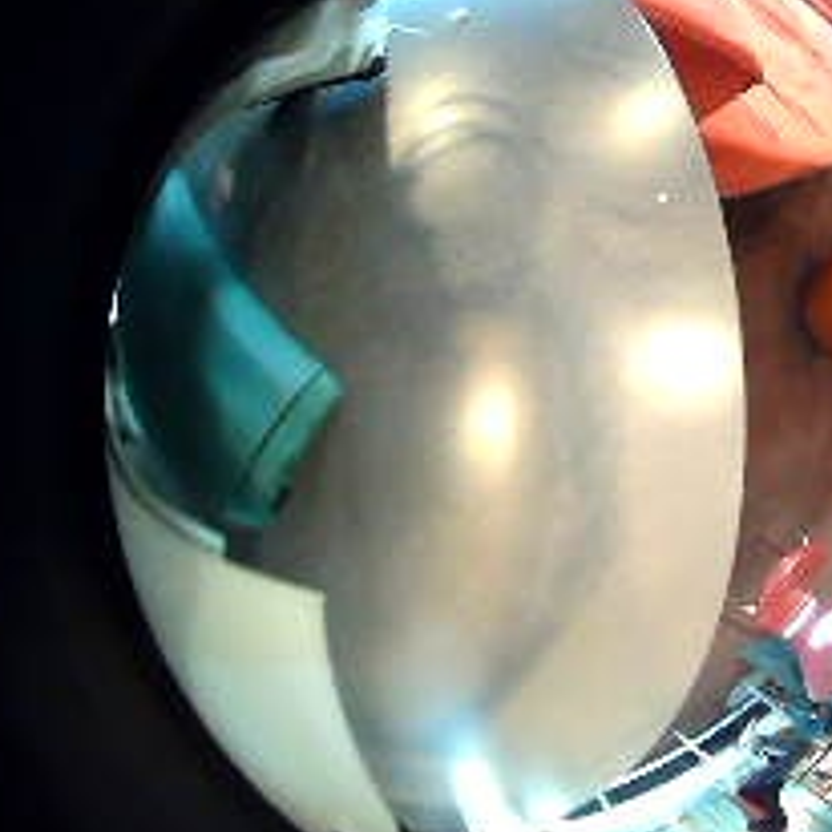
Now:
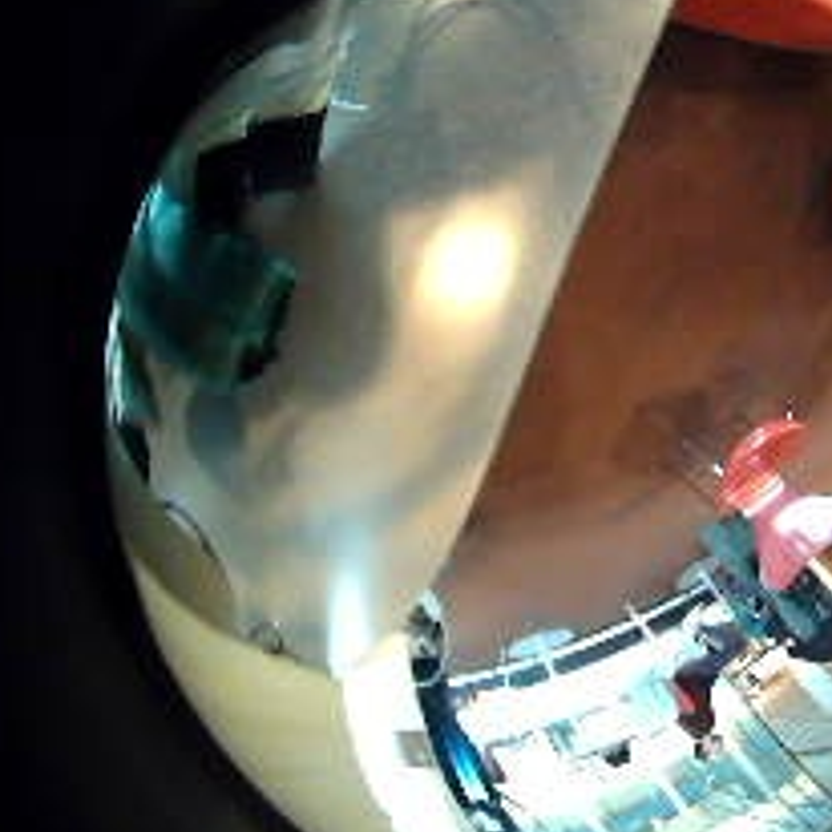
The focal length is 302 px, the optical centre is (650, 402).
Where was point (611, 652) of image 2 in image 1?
[666, 778]
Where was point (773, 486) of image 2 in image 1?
[804, 604]
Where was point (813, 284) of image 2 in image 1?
[804, 401]
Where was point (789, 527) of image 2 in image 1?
[825, 641]
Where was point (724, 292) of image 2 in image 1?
hidden
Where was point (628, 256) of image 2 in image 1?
hidden
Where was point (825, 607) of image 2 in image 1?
out of view
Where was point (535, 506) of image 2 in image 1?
hidden
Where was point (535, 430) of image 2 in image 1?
hidden
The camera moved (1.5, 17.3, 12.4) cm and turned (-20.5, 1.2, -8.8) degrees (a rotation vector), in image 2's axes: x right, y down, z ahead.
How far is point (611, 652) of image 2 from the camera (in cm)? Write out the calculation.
In image 1: (666, 778)
Lens distortion: too large to triangulate
Estimated depth ~ 246.2 cm
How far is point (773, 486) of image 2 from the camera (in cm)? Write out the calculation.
In image 1: (804, 604)
Lens distortion: too large to triangulate
Estimated depth ~ 122.6 cm
